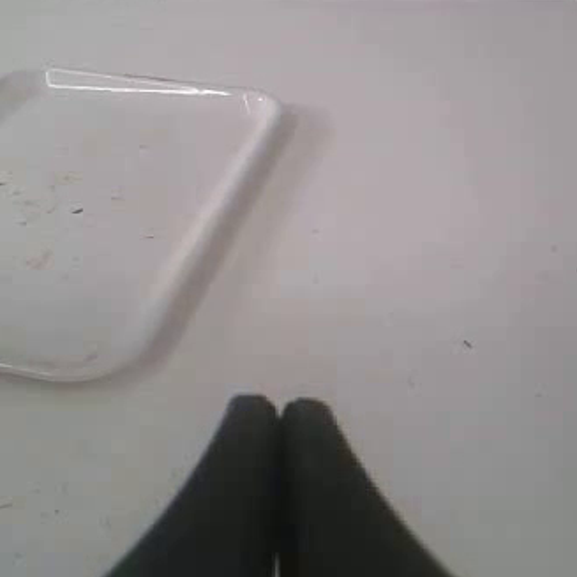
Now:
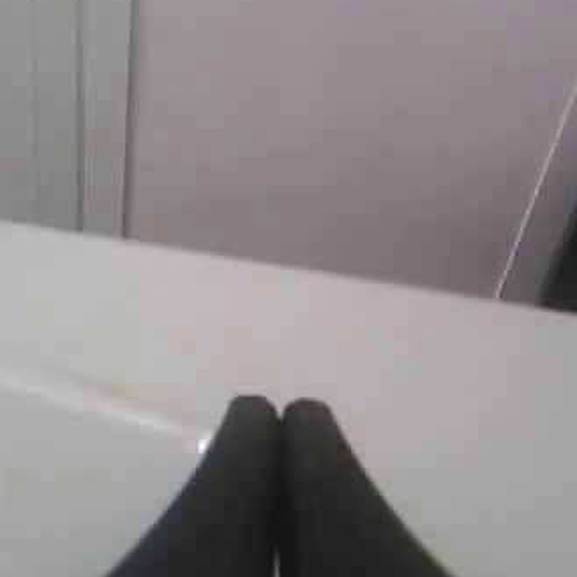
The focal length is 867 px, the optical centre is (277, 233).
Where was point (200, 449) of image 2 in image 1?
[260, 112]
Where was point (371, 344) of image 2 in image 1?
[425, 41]
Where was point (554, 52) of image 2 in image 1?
out of view
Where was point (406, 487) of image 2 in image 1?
[477, 123]
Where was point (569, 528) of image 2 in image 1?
out of view
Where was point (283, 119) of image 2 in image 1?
out of view
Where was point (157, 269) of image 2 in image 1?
[198, 14]
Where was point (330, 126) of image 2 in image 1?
out of view
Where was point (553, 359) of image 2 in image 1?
out of view
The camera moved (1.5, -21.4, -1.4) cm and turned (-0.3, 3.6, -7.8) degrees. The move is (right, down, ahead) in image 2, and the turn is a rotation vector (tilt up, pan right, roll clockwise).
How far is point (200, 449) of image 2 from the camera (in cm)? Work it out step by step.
Same point in image 1: (260, 112)
Lens distortion: small
With the camera's turn undone = (260, 112) rotated by (0.3, -3.6, 7.8) degrees = (222, 102)
Disparity in y = 102 - 449 = -347 px
Pixels from centre = 102 - 233 = -131 px
Depth = (focal length · move down - pixels from centre · move ahead) / disparity = (867 · (-21.4) - (-131) · (-1.4)) / (-347) = (-18553.8 - 183.4) / (-347) = -18737.2 / (-347) = 54.0 cm
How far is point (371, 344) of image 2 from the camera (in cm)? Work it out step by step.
Same point in image 1: (425, 41)
Lens distortion: small
With the camera's turn undone = (425, 41) rotated by (0.3, -3.6, 7.8) degrees = (394, 56)
Disparity in y = 56 - 344 = -288 px
Pixels from centre = 56 - 233 = -177 px
Depth = (focal length · move down - pixels from centre · move ahead) / disparity = (867 · (-21.4) - (-177) · (-1.4)) / (-288) = (-18553.8 - 247.8) / (-288) = -18801.6 / (-288) = 65.3 cm
